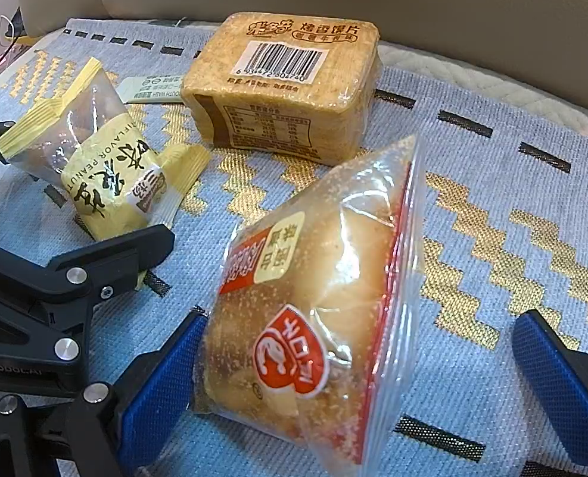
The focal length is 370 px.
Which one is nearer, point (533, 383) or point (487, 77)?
point (533, 383)

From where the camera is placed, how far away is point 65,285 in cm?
11.3

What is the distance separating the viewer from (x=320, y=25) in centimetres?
14.8

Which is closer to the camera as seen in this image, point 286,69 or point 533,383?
point 533,383

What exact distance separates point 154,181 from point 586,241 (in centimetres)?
18.6

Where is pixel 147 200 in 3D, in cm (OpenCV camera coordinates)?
(-6.6, -1.6, 15.3)

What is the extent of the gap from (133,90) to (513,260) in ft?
0.790

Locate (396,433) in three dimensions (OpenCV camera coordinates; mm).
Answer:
(29, 62, 100)

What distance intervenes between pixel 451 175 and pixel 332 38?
0.263 feet

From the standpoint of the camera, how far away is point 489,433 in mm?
92

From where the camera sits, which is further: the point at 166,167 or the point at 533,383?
the point at 166,167

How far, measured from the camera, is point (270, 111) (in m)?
0.143

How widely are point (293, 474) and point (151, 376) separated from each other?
0.177 ft

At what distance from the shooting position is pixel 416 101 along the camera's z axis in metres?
0.158

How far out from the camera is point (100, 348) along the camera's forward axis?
13.6 centimetres

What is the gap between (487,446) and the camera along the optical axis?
0.296 feet

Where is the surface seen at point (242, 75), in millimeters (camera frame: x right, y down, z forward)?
(-24, -69, 146)

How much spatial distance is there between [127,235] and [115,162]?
0.119ft

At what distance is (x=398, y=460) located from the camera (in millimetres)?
95

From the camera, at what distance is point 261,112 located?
145 millimetres

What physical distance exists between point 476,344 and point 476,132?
3.77 inches
